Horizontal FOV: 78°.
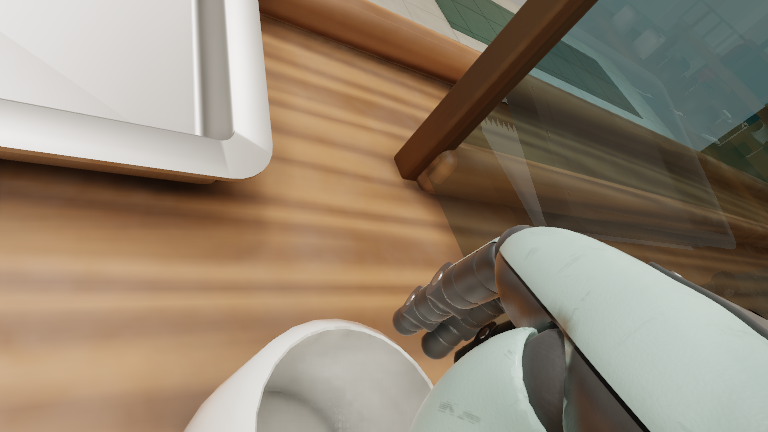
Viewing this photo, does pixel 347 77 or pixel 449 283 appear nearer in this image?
pixel 449 283

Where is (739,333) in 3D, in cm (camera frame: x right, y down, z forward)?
(5.0, 1.7, 6.6)

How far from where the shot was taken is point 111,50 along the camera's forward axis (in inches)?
11.90

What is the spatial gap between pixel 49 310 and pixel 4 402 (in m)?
0.042

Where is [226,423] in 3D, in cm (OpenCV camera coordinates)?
(-5.1, 6.8, 15.4)

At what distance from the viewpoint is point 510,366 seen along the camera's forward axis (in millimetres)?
84

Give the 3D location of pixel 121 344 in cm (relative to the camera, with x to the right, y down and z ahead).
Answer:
(-12.6, 6.2, 22.6)

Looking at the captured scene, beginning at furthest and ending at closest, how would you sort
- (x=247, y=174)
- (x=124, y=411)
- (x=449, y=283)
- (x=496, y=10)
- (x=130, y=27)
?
1. (x=496, y=10)
2. (x=130, y=27)
3. (x=247, y=174)
4. (x=124, y=411)
5. (x=449, y=283)

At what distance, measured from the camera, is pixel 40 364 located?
0.669 ft

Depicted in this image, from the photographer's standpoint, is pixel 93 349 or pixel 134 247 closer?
pixel 93 349

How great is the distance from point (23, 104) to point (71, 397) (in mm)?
133

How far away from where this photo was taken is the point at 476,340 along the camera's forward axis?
208mm

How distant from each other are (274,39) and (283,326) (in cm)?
30.4

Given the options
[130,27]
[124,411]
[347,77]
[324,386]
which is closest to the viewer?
[124,411]

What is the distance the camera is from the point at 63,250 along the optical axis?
23.7 cm

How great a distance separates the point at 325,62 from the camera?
491 millimetres

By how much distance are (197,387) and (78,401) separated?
0.164 feet

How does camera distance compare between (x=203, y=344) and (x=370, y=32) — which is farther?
(x=370, y=32)

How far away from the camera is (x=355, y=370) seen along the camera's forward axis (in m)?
0.229

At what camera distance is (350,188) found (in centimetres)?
39.2

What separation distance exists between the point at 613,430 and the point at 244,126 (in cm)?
26.3

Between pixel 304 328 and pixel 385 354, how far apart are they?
0.047 m

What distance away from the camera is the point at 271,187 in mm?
342
